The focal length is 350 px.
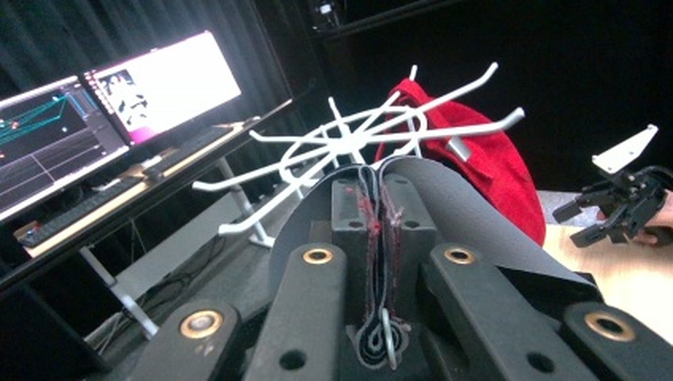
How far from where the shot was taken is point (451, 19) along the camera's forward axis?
1283 millimetres

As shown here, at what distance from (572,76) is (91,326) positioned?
2.490 m

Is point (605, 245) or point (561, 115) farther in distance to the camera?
point (561, 115)

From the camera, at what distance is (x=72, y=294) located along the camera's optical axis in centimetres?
177.0

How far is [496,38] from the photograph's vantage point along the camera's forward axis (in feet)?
4.034

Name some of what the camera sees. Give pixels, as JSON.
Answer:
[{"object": "red cap", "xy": [483, 159]}]

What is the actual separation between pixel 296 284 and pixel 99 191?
5.527ft

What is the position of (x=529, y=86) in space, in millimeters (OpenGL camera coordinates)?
(699, 380, -1244)

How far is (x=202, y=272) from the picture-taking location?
6.862 ft

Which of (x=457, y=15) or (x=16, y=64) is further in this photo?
(x=16, y=64)

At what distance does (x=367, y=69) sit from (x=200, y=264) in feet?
5.090

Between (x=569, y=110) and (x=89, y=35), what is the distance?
7.207 feet

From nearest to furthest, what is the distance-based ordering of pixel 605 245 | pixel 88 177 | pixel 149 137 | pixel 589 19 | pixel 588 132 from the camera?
pixel 605 245
pixel 589 19
pixel 588 132
pixel 88 177
pixel 149 137

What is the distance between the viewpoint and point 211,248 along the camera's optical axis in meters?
2.306

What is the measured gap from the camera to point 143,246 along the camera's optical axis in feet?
6.533

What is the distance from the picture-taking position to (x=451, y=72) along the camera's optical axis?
4.541 ft

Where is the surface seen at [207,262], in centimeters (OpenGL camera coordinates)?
(-81.7, -45.1, -216.9)

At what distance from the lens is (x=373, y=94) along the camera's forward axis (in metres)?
1.654
